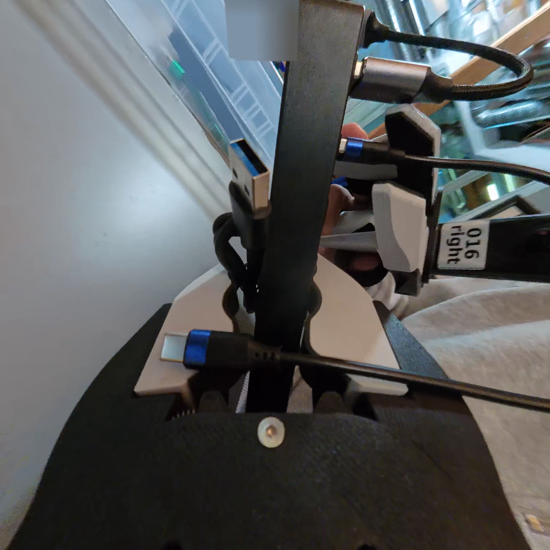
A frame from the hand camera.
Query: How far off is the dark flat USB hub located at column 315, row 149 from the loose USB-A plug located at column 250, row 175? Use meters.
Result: About 0.027 meters
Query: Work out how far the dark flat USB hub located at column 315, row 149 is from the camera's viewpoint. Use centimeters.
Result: About 7.9 centimeters
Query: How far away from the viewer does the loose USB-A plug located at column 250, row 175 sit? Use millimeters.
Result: About 69 millimeters
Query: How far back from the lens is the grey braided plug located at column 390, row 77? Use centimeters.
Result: About 8.2 centimeters
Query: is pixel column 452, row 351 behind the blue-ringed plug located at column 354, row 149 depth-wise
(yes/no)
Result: Yes
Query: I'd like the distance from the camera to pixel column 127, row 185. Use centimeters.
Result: About 16.6 centimeters
